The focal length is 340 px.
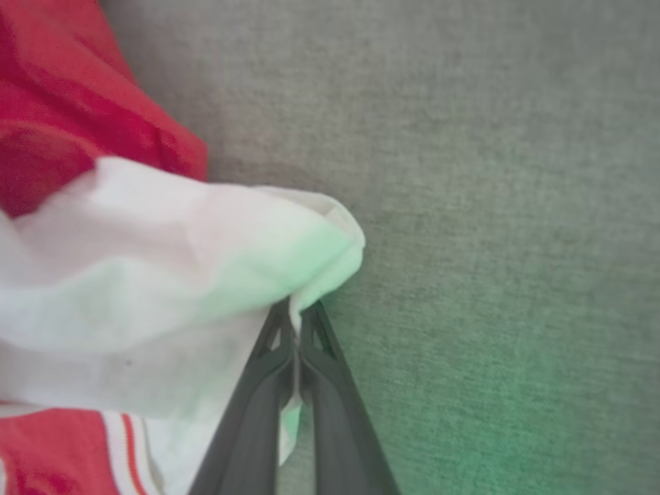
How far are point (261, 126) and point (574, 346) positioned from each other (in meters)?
0.108

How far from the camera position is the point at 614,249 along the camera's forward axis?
0.093 meters

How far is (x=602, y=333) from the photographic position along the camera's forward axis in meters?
0.094

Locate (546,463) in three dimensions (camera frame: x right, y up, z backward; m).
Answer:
(0.060, -0.060, -0.098)

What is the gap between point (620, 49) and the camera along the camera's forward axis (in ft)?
0.299

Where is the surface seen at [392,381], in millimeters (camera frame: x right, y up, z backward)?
(18, -39, -103)

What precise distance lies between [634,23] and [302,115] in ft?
0.292

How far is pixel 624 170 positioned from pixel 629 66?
0.088ft

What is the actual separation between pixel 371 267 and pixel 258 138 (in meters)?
0.053

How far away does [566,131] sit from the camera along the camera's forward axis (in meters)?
0.093

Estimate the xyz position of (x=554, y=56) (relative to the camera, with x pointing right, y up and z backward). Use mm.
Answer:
(58, 50, -93)

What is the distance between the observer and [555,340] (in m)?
0.096

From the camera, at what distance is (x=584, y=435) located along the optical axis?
97mm

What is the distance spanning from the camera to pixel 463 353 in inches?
3.92

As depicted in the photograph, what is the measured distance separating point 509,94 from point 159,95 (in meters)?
0.109

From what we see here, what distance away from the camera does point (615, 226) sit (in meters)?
0.093

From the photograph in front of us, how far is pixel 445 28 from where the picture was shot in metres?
0.097

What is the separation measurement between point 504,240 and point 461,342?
0.030 meters
